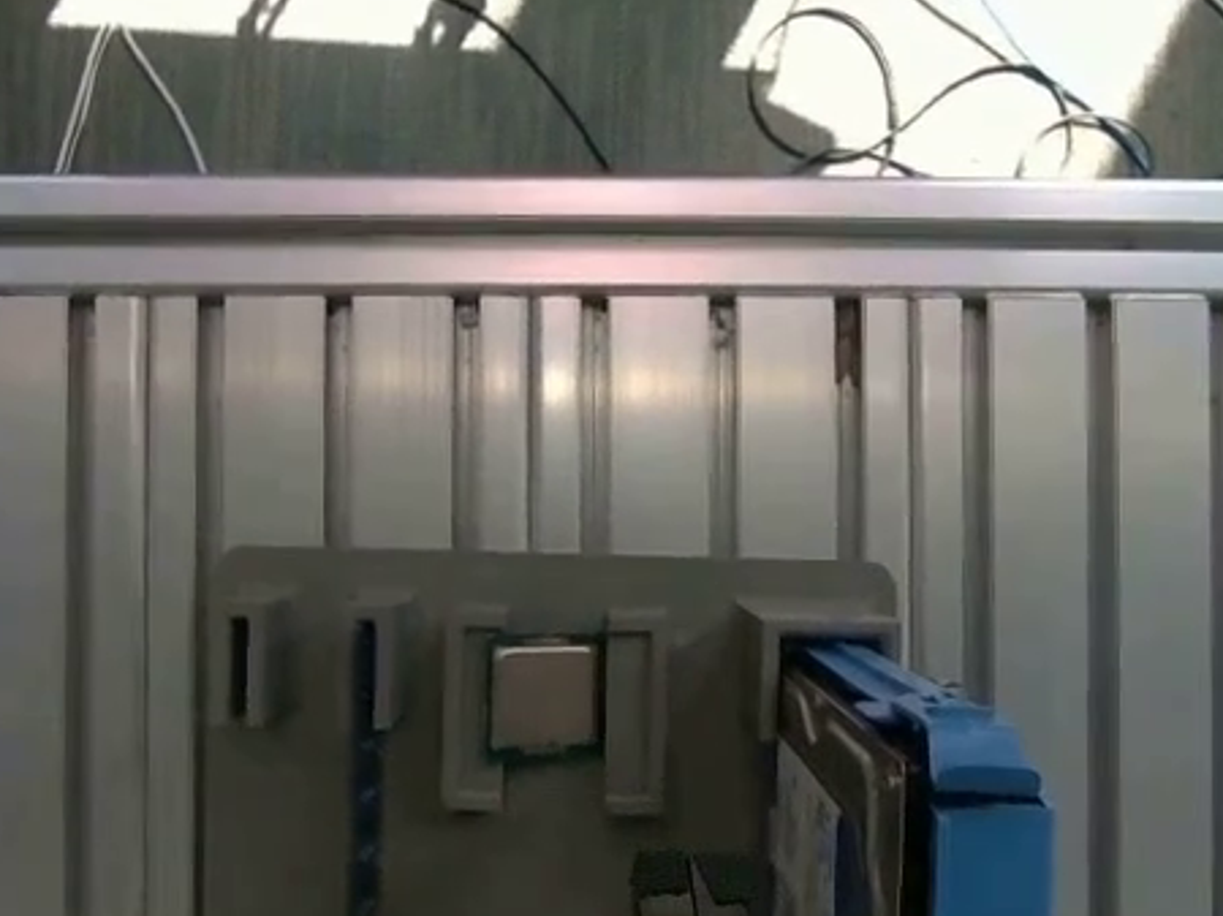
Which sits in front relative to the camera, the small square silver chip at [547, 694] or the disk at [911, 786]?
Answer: the disk
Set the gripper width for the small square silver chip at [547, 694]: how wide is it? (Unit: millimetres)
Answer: approx. 31mm
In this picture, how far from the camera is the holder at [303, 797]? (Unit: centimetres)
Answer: approx. 32.3cm
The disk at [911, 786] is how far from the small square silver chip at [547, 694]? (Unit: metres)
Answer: approx. 0.154m
